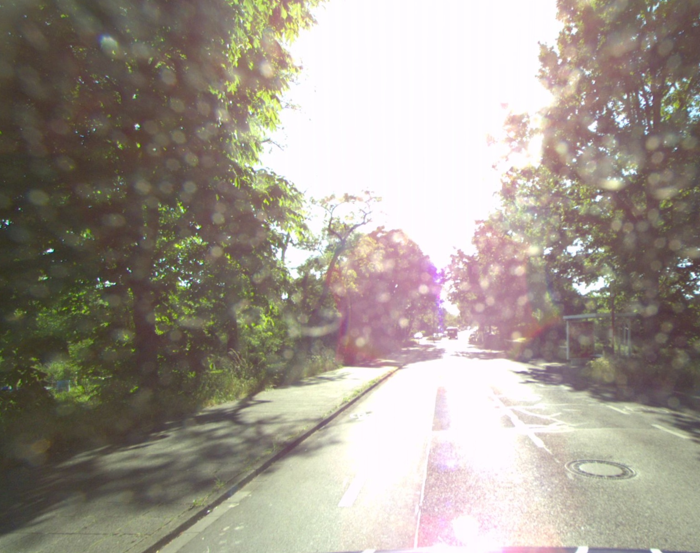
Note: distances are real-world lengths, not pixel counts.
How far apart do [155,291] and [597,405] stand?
11.5 m

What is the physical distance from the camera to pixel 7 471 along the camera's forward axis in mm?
5640

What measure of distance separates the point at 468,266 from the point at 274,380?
37.2 meters

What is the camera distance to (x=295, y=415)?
8800mm

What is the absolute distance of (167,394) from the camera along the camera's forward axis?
8709 millimetres

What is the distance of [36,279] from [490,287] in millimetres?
42218

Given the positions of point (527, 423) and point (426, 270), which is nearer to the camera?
point (527, 423)

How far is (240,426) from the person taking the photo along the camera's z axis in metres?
7.92

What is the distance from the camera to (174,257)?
13.1 metres

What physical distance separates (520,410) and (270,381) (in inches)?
299

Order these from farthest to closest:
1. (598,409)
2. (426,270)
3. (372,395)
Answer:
(426,270) > (372,395) > (598,409)

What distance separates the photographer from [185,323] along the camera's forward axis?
13.2 m

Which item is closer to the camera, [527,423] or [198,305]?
[527,423]

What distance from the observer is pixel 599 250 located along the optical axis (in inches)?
975

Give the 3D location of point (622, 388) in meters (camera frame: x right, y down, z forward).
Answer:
(7.82, 3.12, 10.26)

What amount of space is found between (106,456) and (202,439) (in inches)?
48.4

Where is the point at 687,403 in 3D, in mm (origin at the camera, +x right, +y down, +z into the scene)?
(7823, 2832, 7890)

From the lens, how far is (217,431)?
7669 mm

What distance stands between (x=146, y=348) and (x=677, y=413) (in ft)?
38.4

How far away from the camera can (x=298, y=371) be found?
15881 millimetres

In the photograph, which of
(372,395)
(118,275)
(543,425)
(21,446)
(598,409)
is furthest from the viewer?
(372,395)

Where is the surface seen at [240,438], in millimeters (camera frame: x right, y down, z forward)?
(-1697, 2640, 6984)
